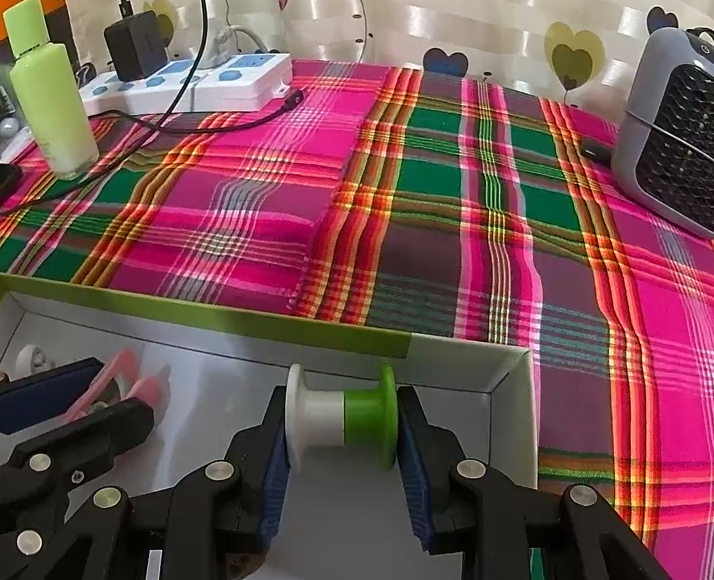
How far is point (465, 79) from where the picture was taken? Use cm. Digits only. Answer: 31.2
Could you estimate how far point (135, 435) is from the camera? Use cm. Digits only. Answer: 10.7
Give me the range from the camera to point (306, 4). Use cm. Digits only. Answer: 30.9
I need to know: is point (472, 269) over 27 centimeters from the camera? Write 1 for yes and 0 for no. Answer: 0
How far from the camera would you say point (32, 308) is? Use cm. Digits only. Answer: 14.6
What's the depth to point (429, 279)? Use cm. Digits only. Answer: 16.5
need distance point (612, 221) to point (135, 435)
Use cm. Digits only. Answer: 27.0
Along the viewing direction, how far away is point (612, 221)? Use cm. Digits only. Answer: 19.8
